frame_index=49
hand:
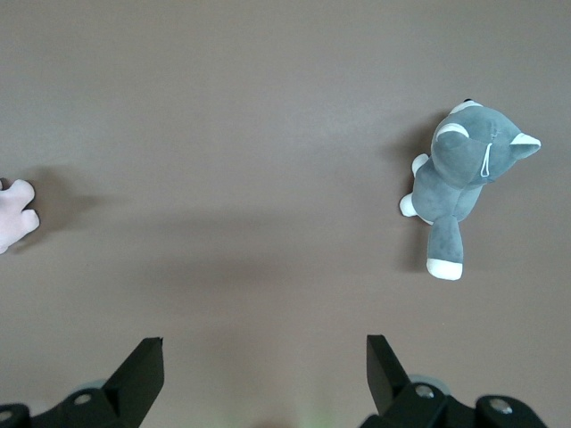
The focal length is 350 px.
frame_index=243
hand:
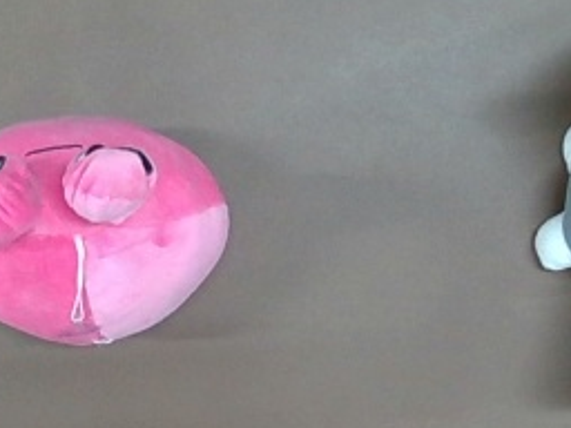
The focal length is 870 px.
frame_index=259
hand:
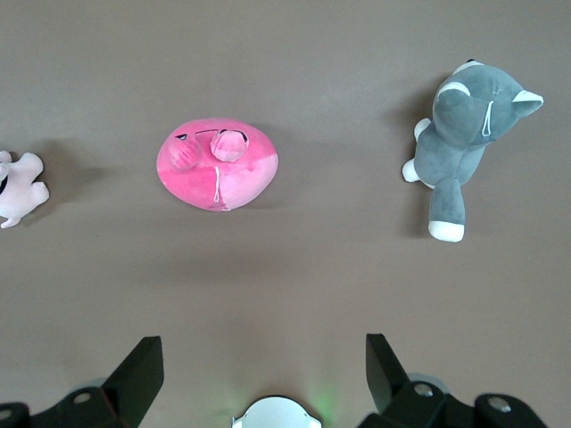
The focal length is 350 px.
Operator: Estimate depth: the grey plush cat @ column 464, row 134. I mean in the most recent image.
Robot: ~48.7 cm
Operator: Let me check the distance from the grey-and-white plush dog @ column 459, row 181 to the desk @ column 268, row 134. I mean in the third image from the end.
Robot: ~32.0 cm
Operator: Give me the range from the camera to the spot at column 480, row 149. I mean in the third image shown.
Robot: ~52.0 cm
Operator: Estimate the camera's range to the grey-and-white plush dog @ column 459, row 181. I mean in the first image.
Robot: ~50.1 cm
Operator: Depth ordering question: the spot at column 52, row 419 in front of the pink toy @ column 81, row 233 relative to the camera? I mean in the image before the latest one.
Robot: no
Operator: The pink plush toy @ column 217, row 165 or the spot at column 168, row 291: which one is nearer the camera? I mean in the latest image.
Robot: the pink plush toy @ column 217, row 165
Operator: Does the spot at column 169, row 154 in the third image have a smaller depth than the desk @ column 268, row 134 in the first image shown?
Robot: yes
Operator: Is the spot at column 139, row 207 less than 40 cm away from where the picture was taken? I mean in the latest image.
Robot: no
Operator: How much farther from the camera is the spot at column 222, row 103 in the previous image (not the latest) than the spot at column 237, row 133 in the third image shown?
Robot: 19.6 cm
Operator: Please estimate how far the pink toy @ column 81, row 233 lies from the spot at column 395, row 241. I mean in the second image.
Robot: ~25.0 cm
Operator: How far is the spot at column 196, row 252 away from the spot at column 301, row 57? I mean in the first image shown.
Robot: ~39.5 cm
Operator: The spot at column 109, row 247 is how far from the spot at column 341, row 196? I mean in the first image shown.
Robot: ~44.5 cm
